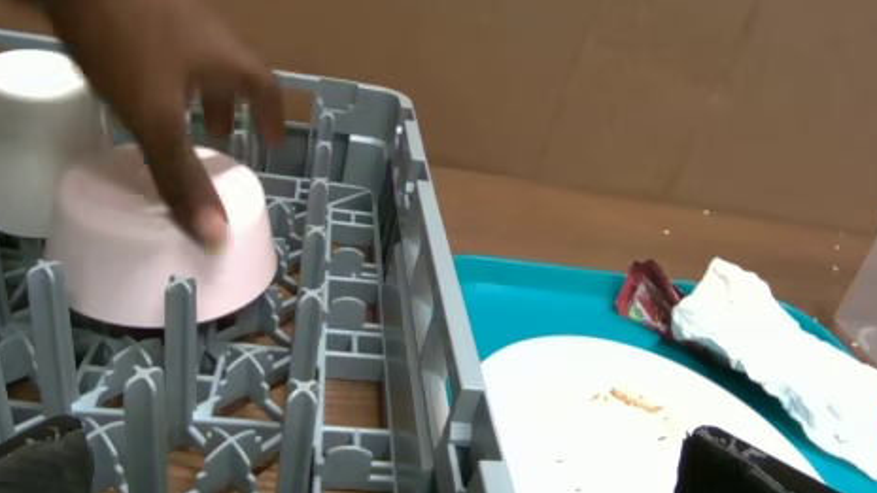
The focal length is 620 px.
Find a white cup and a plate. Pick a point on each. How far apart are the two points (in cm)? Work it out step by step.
White cup: at (38, 110), depth ≈ 31.3 cm
Plate: at (598, 405), depth ≈ 33.1 cm
Gap across the image ≈ 33.2 cm
Depth gap = 33.1 − 31.3 = 1.8 cm
Total distance = √(gap across the image² + depth gap²) = √(33.2² + 1.8²) = 33.2 cm
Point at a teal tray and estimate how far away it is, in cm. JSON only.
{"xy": [530, 299], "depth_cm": 44.2}
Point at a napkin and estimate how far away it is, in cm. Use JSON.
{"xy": [832, 391], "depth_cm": 36.1}
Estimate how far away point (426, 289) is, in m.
0.284
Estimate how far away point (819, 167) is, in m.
0.623
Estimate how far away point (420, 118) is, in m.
0.599
